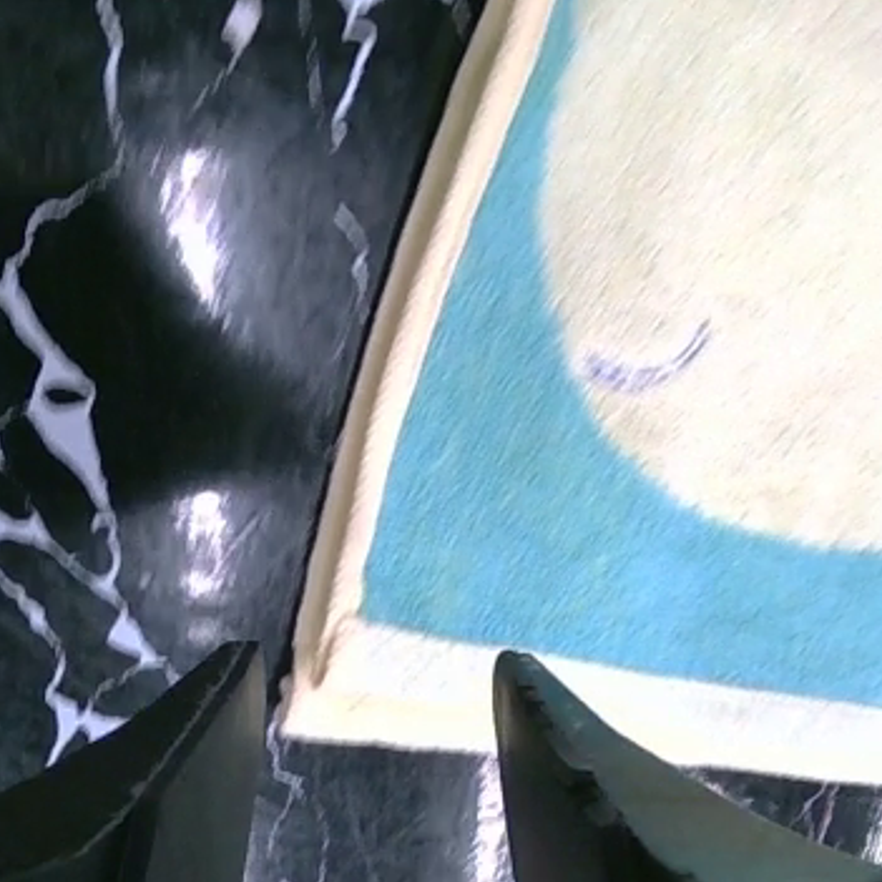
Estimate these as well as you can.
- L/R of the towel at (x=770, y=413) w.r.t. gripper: right
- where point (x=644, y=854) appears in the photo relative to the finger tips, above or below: below
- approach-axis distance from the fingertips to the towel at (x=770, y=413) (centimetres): 8.2
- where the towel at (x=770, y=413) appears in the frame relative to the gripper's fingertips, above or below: above
